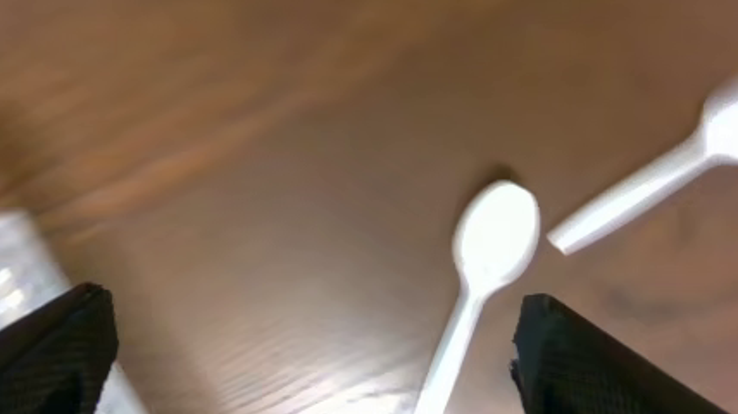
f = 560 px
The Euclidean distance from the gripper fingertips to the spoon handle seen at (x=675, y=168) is 31 cm.
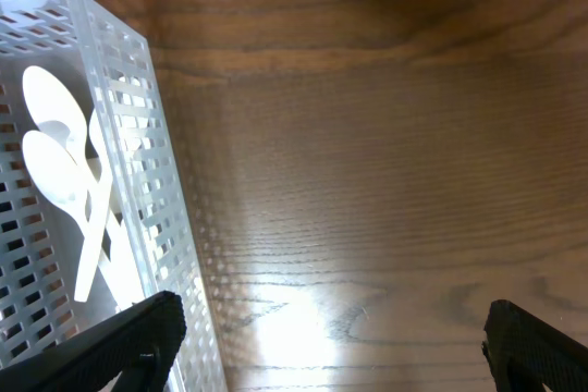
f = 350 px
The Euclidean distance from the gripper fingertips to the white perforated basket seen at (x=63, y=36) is 26 cm.
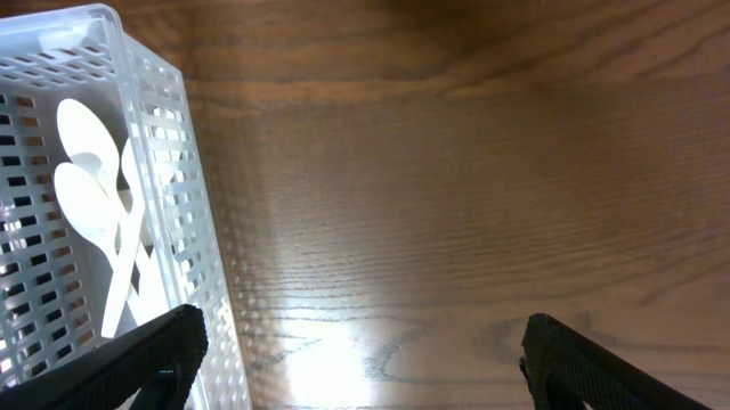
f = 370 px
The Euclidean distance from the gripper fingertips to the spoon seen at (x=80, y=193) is 27 cm.
